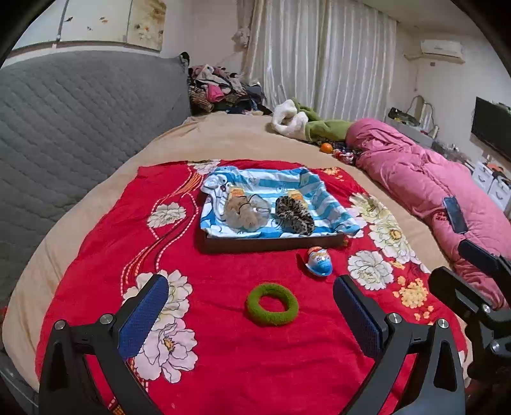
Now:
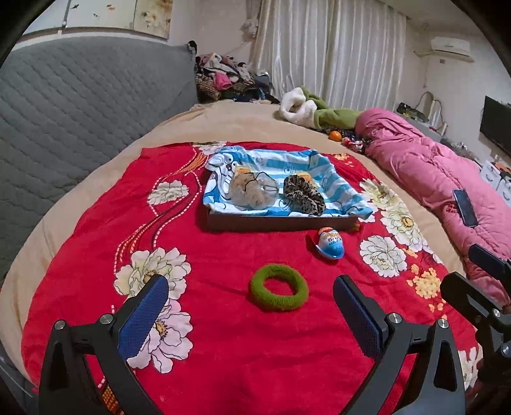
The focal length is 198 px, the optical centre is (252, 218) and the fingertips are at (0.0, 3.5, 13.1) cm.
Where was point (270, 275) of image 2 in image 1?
[263, 294]
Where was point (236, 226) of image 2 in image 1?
[232, 248]
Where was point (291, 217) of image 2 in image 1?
[282, 238]
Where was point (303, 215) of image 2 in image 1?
[293, 235]
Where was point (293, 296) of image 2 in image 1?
[285, 312]
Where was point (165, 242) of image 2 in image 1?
[167, 264]
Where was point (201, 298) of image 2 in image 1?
[203, 317]
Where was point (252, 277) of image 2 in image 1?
[248, 296]
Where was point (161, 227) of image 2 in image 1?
[162, 250]
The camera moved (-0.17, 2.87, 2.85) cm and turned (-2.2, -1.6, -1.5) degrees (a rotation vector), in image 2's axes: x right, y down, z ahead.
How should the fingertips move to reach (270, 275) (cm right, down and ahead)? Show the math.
Same point in image 1: (263, 294)
Lens distortion: too large to triangulate
Depth ≈ 28.5 cm
Right of the camera ≈ 2.6 cm
Down from the camera ≈ 8.5 cm
From the fingertips = (right, down, depth) − fingertips = (2.6, 8.5, 28.5) − (0.0, 3.5, 13.1) = (2.6, 5.0, 15.4) cm
Between the fingers? no
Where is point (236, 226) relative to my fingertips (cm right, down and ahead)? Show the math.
Same point in image 1: (232, 248)
Lens distortion: small
Corrected for the turn = (232, 248) rotated by (2.2, 1.6, 1.5) degrees = (237, 240)
Disparity in y = 240 − 226 = 14 px
Pixels from centre = 240 − 218 = 22 px
Depth = (focal length × move down − pixels from centre × move ahead) / disparity = (198 × 2.87 − 22 × 2.85) / 14 = (568.26 − 62.7) / 14 = 505.56 / 14 = 36.1 cm
Right of the camera = (x − centre x) × depth / focal length = (236 − 252) × 36.1 / 198 = -2.9 cm
Down from the camera = (y − centre y) × depth / focal length = (226 − 218) × 36.1 / 198 = 1.5 cm
From the fingertips = (right, down, depth) − fingertips = (-2.9, 1.5, 36.1) − (0.0, 3.5, 13.1) = (-2.9, -2.0, 23.0) cm
Between the fingers? no
